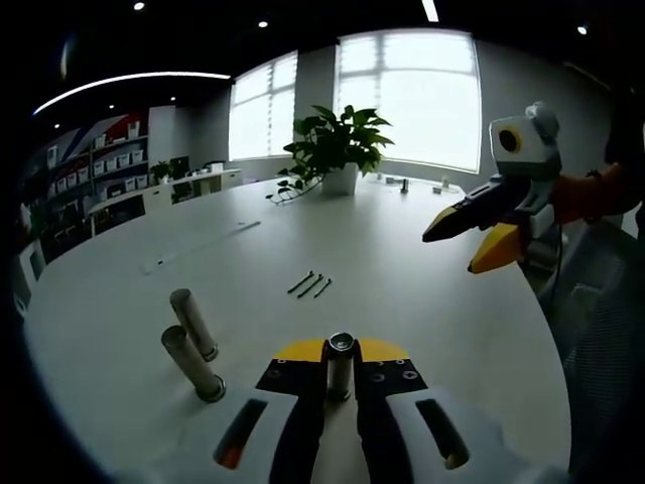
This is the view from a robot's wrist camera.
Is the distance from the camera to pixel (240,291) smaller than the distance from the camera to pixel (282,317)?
No.
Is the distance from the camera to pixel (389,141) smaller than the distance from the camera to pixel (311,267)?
No.
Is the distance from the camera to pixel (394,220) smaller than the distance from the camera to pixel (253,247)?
No.
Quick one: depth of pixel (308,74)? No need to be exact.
Approximately 89 inches.
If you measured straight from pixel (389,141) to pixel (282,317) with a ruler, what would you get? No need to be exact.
Approximately 28 inches.
